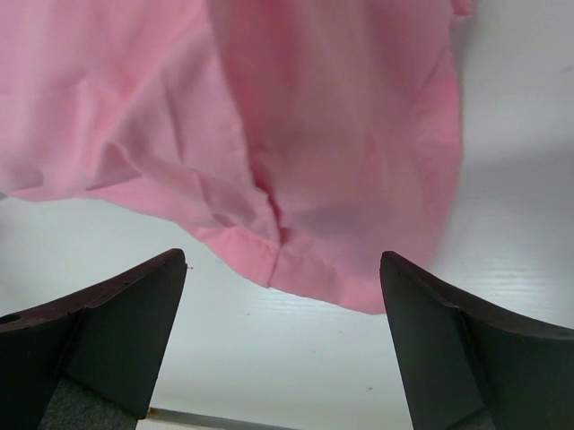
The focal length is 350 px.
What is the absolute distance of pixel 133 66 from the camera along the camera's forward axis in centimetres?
15.1

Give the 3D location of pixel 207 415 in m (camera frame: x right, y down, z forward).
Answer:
(-0.106, 0.247, 0.424)

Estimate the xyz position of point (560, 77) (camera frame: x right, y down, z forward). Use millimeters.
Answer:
(180, -92, 236)

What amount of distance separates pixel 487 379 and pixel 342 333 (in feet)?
0.929

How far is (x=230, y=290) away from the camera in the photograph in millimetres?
373

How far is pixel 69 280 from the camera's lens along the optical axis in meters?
0.463

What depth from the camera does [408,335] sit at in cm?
11.1

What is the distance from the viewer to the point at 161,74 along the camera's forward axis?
137 mm

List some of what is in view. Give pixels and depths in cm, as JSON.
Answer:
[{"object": "pillowcase hem", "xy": [314, 116], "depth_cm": 16.9}]

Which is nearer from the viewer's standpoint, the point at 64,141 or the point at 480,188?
the point at 64,141

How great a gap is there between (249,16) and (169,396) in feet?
1.505

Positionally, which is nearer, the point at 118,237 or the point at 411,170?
the point at 411,170

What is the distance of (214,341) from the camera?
1.296 ft

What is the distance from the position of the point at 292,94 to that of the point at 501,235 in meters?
0.208

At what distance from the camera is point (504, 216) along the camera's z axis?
10.46 inches

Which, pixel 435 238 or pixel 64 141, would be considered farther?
pixel 435 238

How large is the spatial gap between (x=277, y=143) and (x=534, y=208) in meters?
0.210

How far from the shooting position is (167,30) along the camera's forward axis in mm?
140
